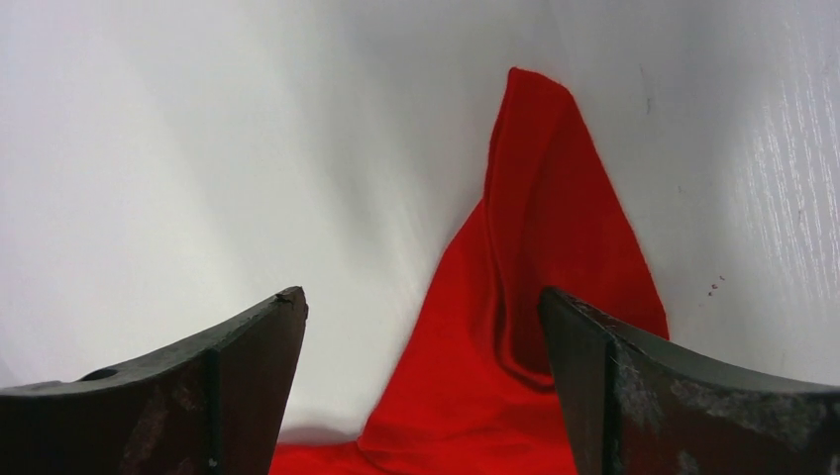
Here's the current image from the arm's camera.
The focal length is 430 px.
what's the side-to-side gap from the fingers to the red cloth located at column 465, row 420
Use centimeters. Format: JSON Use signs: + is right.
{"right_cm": 2.1}
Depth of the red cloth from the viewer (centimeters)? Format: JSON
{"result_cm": 20.9}
